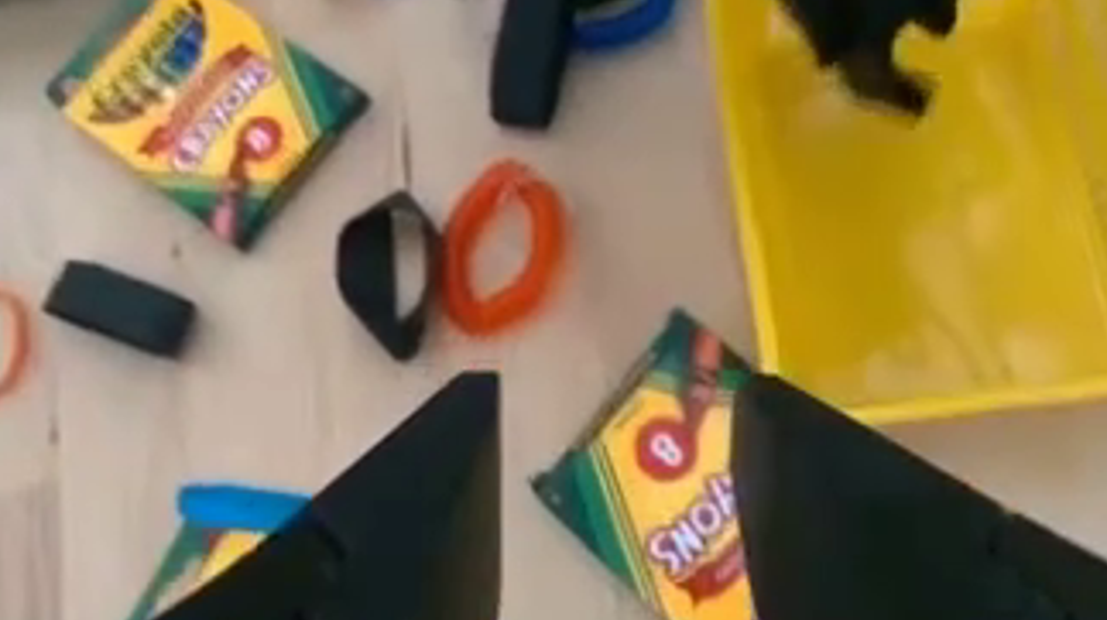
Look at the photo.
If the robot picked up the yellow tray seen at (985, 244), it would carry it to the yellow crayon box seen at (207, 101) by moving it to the left in the frame.
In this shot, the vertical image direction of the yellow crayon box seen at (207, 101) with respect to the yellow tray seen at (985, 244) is up.
